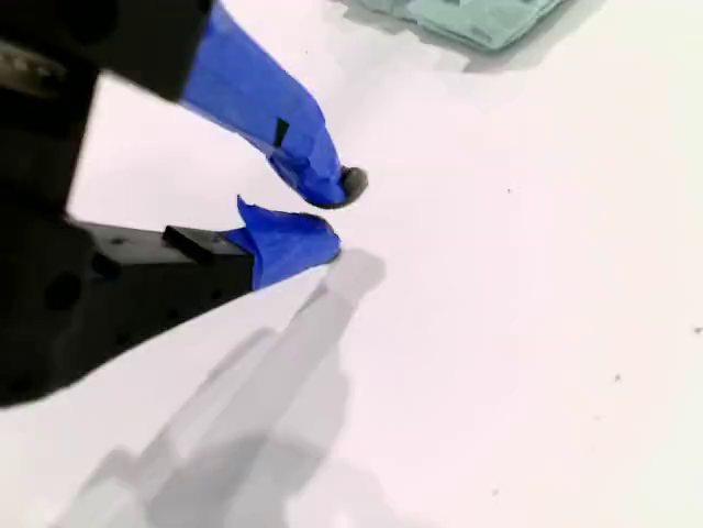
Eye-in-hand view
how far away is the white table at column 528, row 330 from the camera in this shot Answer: 11.7 centimeters
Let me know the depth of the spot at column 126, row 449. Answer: 14.3 centimeters
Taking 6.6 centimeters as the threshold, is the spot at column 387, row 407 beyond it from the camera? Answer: yep
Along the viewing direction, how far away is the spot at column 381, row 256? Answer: 14.5 centimeters
